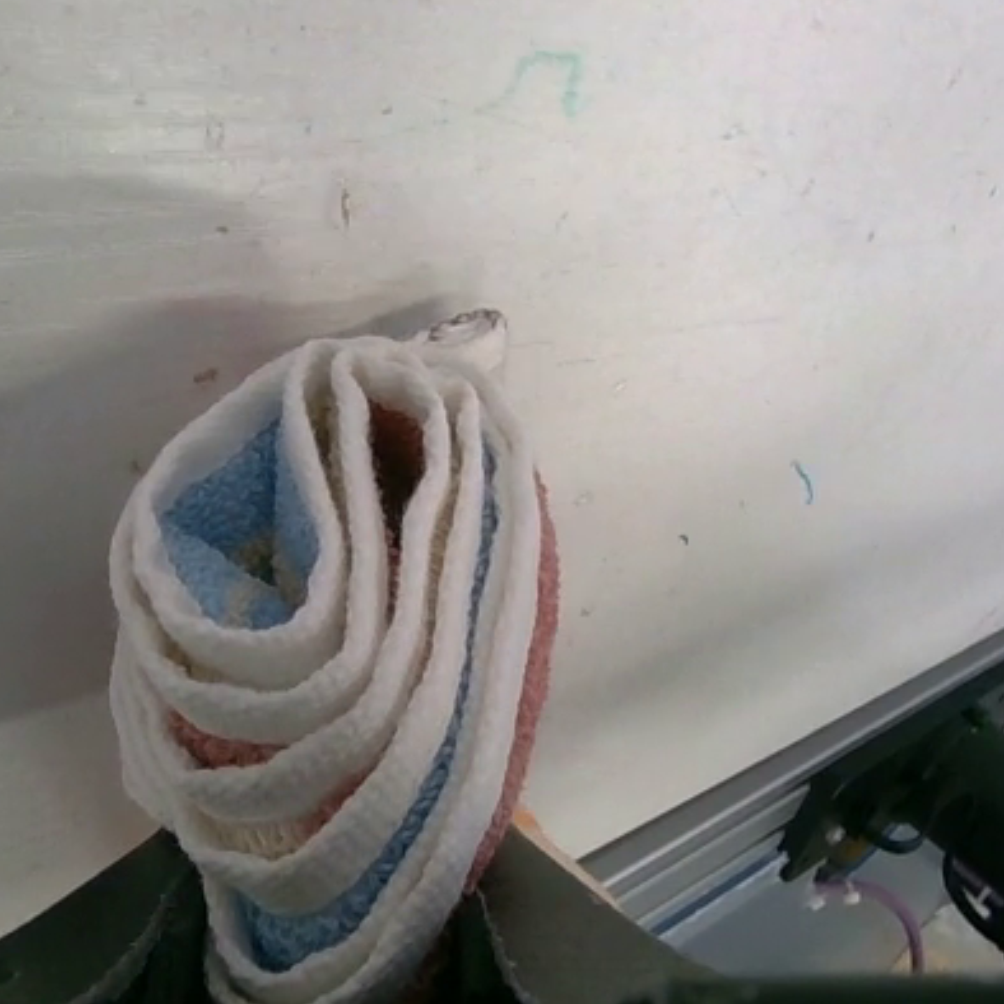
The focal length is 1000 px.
Looking at the towel, how wide is it? I need it in centimetres. -> Roughly 4.5 cm.
What is the longest measurement of the towel? I need it in centimetres. -> Roughly 6.6 cm.
What distance is the towel from the camera at? I need it in centimetres. -> Roughly 9.7 cm.
